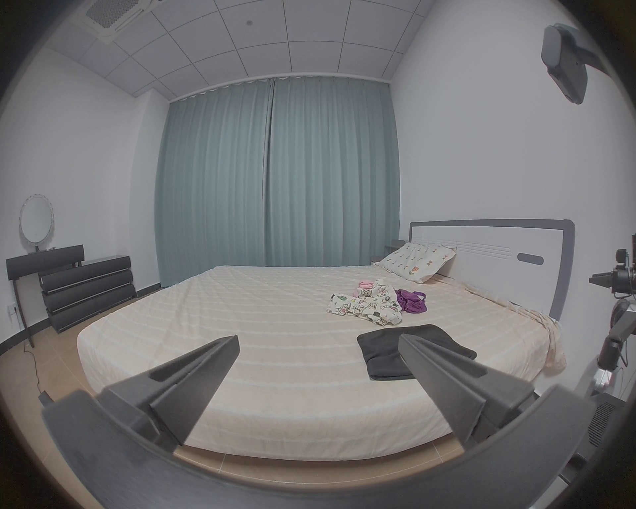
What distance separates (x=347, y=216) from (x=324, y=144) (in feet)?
3.014

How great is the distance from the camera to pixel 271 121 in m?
1.771

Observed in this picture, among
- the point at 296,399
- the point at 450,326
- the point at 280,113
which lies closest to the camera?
the point at 296,399

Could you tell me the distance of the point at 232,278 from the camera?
124.3 centimetres

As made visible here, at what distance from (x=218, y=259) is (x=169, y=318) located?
5.061ft

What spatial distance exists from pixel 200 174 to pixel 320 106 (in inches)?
68.90

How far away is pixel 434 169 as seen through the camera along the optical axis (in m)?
1.257

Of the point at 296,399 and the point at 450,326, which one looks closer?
the point at 296,399

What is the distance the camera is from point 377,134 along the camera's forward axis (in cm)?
183.9

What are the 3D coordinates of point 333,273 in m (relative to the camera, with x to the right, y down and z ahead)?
(0.136, 0.158, 1.420)

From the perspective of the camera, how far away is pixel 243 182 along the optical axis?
6.111ft

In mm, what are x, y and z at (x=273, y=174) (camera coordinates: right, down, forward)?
(-513, -943, 1867)

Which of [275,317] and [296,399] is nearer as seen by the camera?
[296,399]

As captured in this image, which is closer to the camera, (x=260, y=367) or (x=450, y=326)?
(x=260, y=367)

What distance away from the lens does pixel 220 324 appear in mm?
599

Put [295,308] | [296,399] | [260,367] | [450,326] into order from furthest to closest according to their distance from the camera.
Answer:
1. [295,308]
2. [450,326]
3. [260,367]
4. [296,399]

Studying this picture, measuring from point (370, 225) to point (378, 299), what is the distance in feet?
4.788

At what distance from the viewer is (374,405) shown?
291 millimetres

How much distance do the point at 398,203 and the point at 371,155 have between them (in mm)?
685

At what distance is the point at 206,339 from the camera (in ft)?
1.608

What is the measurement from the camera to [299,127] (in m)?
1.801

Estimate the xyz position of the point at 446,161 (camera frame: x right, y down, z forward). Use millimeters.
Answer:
(1049, -761, 1085)

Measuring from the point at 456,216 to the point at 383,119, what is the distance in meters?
1.673
